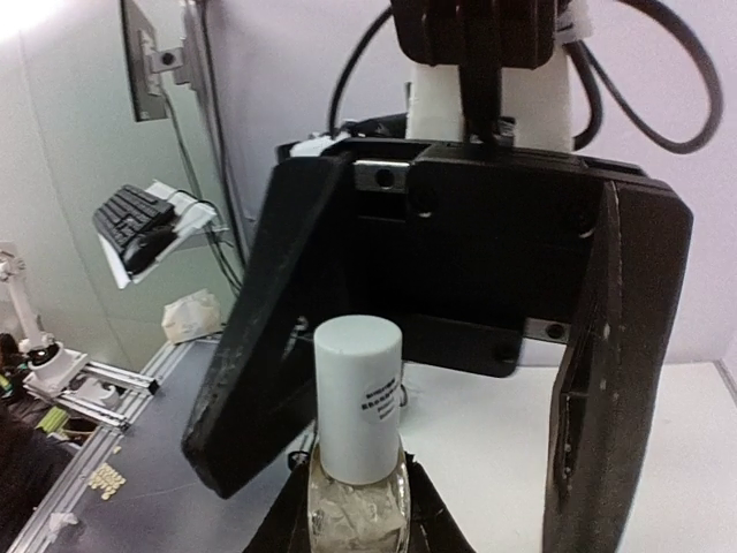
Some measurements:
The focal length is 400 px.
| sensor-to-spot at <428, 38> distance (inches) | 3 |
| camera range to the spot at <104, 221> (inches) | 31 |
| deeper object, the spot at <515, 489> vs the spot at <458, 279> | spot at <515, 489> |
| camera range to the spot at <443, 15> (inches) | 3 |
